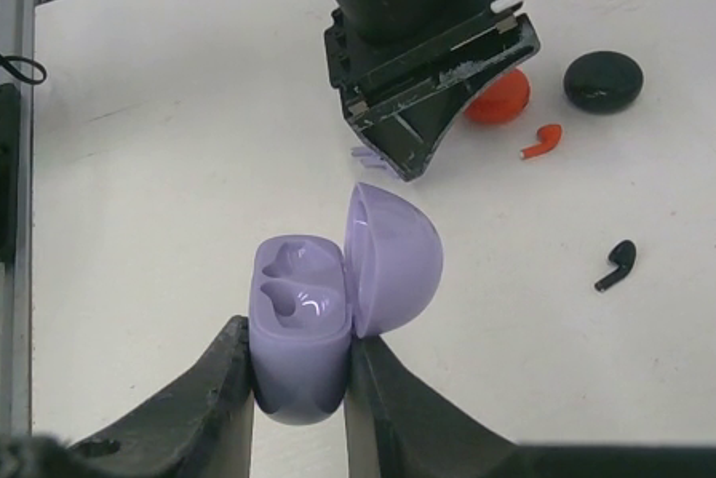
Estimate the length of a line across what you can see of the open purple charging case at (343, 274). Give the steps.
True size ≈ 4.7 cm
Opposite edges: (256, 374), (408, 202)
Size in pixels = √((408 − 256)² + (374 − 202)²) = 230 px
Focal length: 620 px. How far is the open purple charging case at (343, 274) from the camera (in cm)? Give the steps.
Distance from the camera = focal length × true size / size in pixels = 620 × 4.7 / 230 = 12.7 cm
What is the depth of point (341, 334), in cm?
11.9
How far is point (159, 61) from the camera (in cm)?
53.7
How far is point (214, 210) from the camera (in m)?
0.429
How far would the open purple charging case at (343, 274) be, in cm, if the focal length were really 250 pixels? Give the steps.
Distance from the camera = focal length × true size / size in pixels = 250 × 4.7 / 230 = 5.1 cm
